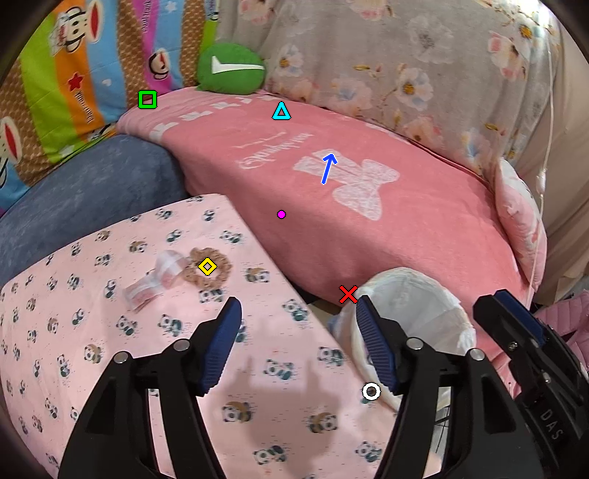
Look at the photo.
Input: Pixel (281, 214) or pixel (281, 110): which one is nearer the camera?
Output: Pixel (281, 214).
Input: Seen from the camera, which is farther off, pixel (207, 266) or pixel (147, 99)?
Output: Pixel (147, 99).
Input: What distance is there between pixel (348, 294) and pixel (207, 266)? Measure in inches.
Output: 11.7 inches.
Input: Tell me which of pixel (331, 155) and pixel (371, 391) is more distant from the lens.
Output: Pixel (331, 155).
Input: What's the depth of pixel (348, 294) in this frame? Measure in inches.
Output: 18.6 inches.
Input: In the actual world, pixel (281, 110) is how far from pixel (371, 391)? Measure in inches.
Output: 35.2 inches.
